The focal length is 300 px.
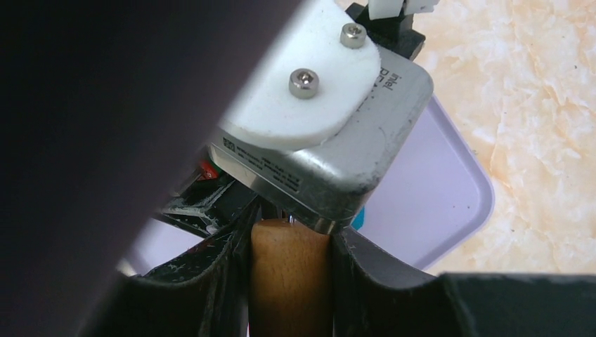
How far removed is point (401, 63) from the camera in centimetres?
6.8

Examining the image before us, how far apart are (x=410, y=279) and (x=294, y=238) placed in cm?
4.4

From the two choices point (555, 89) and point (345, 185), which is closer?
point (345, 185)

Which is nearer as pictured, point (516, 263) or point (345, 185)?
point (345, 185)

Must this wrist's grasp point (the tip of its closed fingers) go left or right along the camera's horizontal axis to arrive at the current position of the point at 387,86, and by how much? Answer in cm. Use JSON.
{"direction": "right", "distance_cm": 2.3}

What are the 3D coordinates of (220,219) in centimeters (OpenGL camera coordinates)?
(-2.7, -1.7, -10.4)

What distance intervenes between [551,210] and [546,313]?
353mm

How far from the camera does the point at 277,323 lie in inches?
3.81

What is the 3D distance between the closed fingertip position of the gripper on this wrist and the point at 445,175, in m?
0.202

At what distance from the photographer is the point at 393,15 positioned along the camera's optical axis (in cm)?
7.3

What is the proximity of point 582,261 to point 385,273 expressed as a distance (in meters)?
0.359

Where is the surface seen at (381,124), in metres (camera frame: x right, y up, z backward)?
(0.016, 0.009, -0.060)

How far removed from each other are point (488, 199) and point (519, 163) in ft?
0.170

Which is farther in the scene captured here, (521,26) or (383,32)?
(521,26)

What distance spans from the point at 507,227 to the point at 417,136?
129 mm

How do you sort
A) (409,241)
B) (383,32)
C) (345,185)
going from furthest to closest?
1. (409,241)
2. (383,32)
3. (345,185)

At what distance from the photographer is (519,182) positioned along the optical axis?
298 mm

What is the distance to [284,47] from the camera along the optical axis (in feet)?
0.200

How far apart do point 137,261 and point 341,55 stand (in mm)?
277

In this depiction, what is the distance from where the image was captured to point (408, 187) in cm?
28.7

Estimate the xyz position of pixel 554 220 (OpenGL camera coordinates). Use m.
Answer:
(0.257, -0.050, -0.301)

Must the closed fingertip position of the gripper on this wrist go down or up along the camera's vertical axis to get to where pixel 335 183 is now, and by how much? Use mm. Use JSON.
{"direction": "up", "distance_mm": 18}

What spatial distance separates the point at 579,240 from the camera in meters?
0.303

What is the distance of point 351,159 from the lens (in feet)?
0.182

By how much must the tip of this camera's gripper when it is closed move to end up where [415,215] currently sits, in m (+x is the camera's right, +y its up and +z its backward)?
(0.115, -0.023, -0.139)

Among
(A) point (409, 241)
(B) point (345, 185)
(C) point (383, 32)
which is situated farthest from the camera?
(A) point (409, 241)

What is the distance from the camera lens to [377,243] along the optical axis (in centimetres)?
28.6
